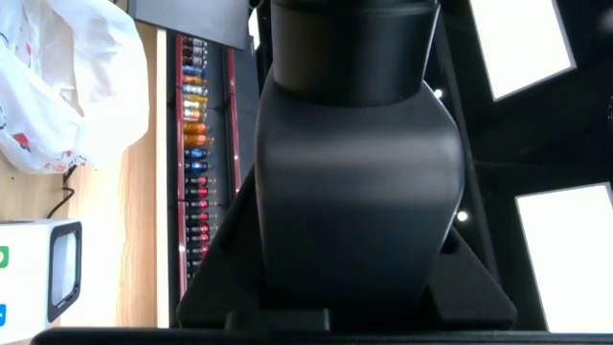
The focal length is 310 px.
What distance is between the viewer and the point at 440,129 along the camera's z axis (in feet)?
0.193

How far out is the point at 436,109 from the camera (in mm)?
62
